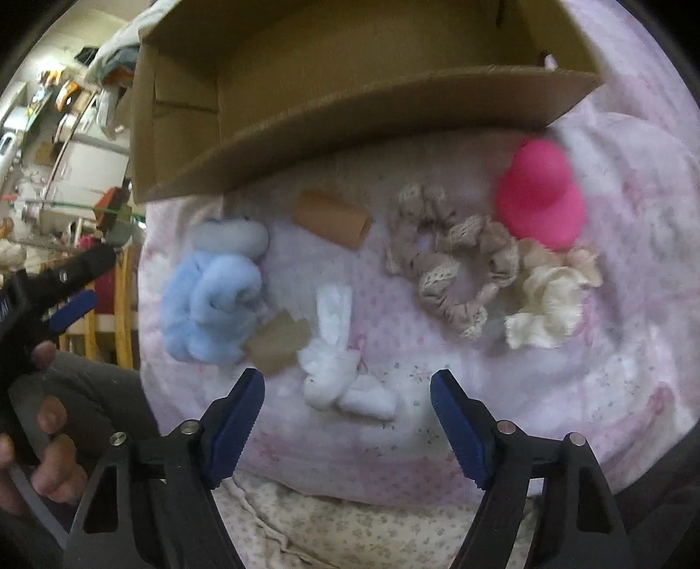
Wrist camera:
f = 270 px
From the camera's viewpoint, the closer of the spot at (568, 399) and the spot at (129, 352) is the spot at (568, 399).
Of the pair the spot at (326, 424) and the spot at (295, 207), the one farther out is the spot at (295, 207).
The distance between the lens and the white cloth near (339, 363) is 13.0 centimetres.
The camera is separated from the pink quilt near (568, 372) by 10.0 centimetres.
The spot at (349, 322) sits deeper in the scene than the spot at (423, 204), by 2.3 centimetres.
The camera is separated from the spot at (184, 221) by 22.1 centimetres.
